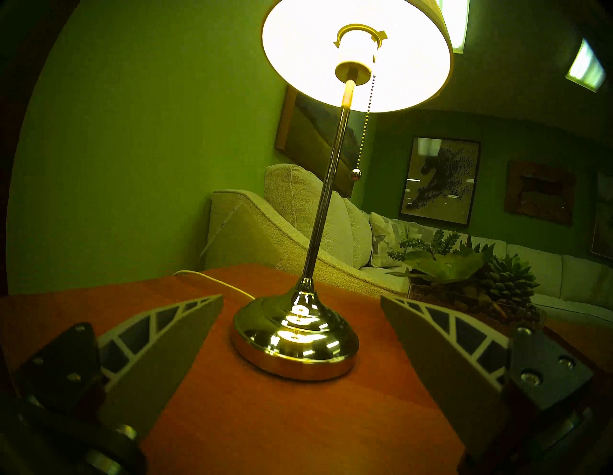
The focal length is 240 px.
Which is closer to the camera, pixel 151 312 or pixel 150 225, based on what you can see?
pixel 151 312

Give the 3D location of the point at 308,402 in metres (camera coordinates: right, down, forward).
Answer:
(0.004, 0.136, 0.177)

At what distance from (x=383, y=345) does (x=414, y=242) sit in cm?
21.1

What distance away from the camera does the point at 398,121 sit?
2.743 m

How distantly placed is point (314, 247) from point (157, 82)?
658 millimetres

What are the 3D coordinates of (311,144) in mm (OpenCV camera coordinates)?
(54, -524, 1323)

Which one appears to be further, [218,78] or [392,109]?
[218,78]

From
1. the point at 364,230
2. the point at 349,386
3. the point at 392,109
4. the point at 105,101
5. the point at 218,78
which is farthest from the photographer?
the point at 364,230

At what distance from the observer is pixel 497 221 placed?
7.393ft

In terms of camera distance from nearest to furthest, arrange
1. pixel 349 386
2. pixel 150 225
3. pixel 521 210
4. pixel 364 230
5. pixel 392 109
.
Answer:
pixel 349 386 < pixel 392 109 < pixel 150 225 < pixel 364 230 < pixel 521 210

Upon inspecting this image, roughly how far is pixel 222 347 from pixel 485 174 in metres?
3.069

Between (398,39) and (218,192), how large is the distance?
2.238 ft

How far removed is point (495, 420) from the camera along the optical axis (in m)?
0.041

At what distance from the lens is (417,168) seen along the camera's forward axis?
2627 millimetres

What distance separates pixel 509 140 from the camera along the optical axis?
219.0 centimetres

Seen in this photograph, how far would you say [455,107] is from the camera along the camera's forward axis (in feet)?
7.828

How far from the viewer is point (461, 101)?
88.85 inches

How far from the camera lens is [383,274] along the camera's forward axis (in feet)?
5.008

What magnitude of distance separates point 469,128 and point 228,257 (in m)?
3.011

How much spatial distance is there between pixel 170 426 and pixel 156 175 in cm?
66.1

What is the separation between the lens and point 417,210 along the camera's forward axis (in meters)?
2.621

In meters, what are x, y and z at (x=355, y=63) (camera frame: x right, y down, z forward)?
(0.060, -0.194, 0.240)

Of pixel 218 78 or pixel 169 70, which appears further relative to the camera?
pixel 218 78
